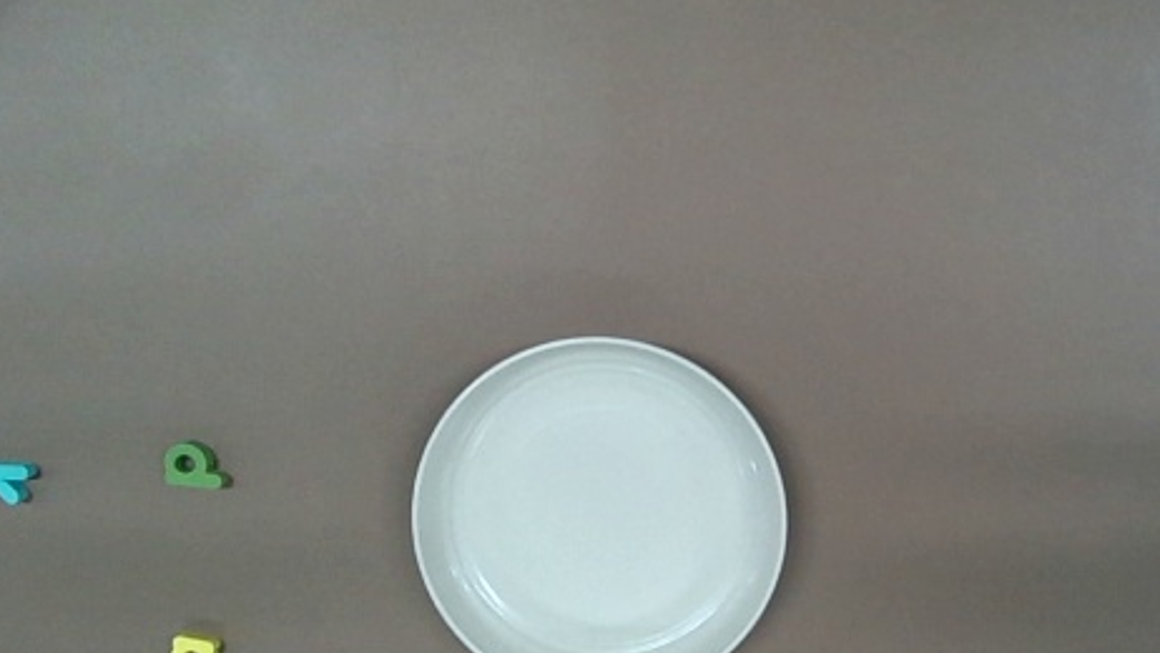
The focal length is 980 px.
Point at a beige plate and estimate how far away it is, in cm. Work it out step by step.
Location: (601, 521)
Edge pixels: (413, 519), (789, 519)
Apparent size = 789 - 413 = 376 px
Actual size ~ 20.0 cm
Depth = focal length * actual size / apparent size = 980 * 20.0 / 376 = 52.1 cm
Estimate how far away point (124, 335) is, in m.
0.54
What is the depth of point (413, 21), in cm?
51.2
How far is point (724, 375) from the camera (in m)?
0.53
